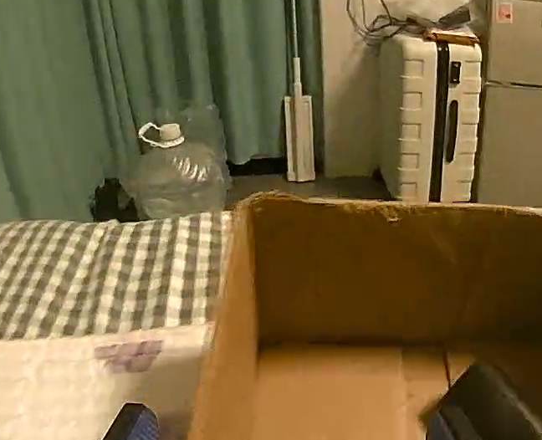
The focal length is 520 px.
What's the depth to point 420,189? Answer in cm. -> 171.0 cm
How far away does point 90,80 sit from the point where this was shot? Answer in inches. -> 77.0 in
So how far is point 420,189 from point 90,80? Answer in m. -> 1.345 m
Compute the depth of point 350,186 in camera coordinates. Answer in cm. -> 206.6 cm
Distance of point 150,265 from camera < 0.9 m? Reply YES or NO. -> YES
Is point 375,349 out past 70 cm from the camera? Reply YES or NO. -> NO
